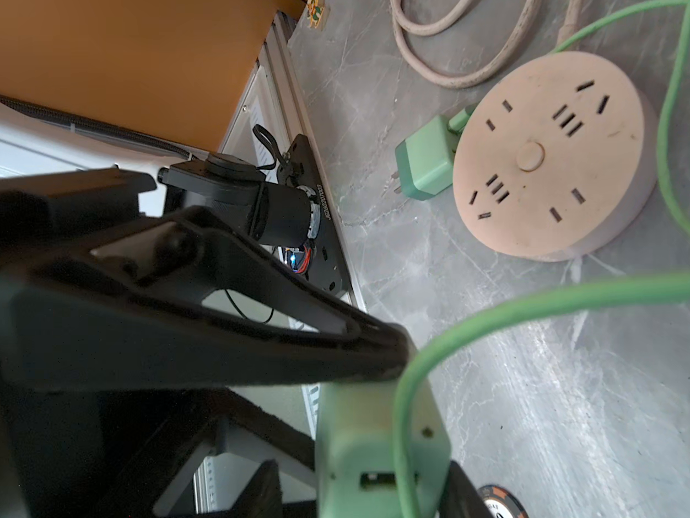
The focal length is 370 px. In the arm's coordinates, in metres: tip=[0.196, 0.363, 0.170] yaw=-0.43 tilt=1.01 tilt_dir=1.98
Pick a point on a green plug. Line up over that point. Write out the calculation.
Green plug: pixel (376, 462)
Where the gripper would land: (590, 403)
Offset right in the picture ~ 0.020 m (as if seen from straight overhead; perspective puts the point's pixel left of the landing spot)
Offset up in the picture ~ 0.011 m (as if seen from straight overhead; perspective puts the point's pixel below the landing spot)
Picture right, in the arm's axes = (cos(yaw), sin(yaw)) = (cos(-0.43), sin(-0.43)) = (0.909, -0.417)
Picture up, in the arm's axes = (-sin(yaw), cos(yaw)) = (0.417, 0.909)
Move = offset right * picture right + offset up * picture up = 0.020 * (0.909, -0.417) + 0.011 * (0.417, 0.909) = (0.023, 0.002) m
New position = tip + move = (0.196, 0.363) + (0.023, 0.002) = (0.219, 0.365) m
Length of the move = sqrt(0.023**2 + 0.002**2) = 0.023 m
Lined up before moving (within 0.02 m)? 0.023 >= 0.02, so no
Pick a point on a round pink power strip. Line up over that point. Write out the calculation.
Round pink power strip: pixel (553, 156)
Where the gripper would land: (590, 403)
Offset right in the picture ~ 0.003 m
Offset up in the picture ~ 0.117 m
Picture right, in the arm's axes = (cos(yaw), sin(yaw)) = (cos(-0.43), sin(-0.43)) = (0.909, -0.417)
Picture up, in the arm's axes = (-sin(yaw), cos(yaw)) = (0.417, 0.909)
Move = offset right * picture right + offset up * picture up = 0.003 * (0.909, -0.417) + 0.117 * (0.417, 0.909) = (0.052, 0.105) m
New position = tip + move = (0.196, 0.363) + (0.052, 0.105) = (0.248, 0.468) m
Length of the move = sqrt(0.052**2 + 0.105**2) = 0.117 m
Lined up before moving (within 0.02 m)? 0.117 >= 0.02, so no
